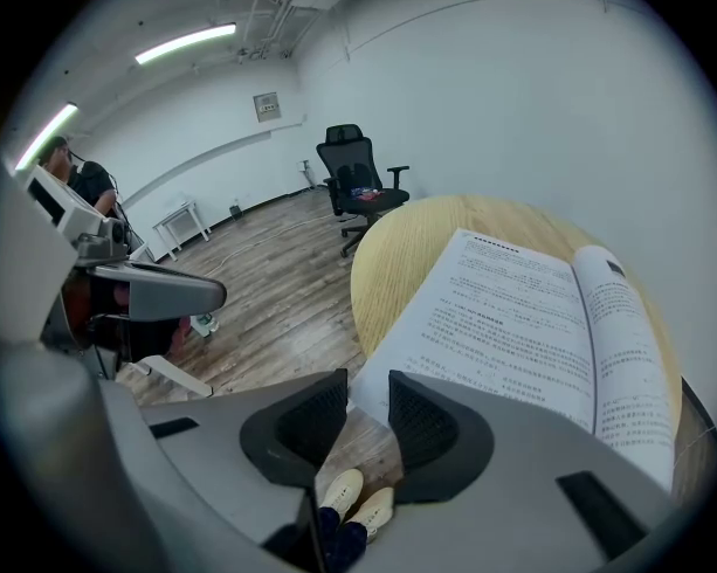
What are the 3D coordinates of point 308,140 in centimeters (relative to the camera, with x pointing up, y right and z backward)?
(301.4, -107.0, -300.6)

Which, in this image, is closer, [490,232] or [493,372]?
[493,372]

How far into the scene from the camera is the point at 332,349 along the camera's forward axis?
36.70 inches

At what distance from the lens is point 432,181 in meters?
1.58

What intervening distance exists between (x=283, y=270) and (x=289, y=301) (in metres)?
0.42

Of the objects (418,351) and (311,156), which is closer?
(418,351)

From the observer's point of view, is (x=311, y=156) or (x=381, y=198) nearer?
(x=381, y=198)

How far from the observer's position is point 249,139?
8.158 feet

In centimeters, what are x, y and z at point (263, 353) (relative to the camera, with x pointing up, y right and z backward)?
(-40.5, -57.5, -96.7)

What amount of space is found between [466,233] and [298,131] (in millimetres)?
4281

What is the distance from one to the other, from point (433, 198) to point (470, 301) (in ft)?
1.09

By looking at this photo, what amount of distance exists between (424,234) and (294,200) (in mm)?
3668

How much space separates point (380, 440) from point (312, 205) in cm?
310.6

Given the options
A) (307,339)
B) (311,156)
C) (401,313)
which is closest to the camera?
(401,313)

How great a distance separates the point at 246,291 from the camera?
1415 millimetres

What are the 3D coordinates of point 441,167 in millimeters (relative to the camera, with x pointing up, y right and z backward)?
(1148, 787, -1411)

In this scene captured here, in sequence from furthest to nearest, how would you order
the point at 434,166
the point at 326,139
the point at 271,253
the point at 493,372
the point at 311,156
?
1. the point at 311,156
2. the point at 271,253
3. the point at 434,166
4. the point at 326,139
5. the point at 493,372

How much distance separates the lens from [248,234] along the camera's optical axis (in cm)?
233.9

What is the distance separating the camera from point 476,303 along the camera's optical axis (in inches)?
5.45

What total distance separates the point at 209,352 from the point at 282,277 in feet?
2.67

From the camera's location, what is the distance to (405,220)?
29.8 centimetres

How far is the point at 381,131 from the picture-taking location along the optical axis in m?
1.69

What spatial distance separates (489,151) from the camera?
3.223ft
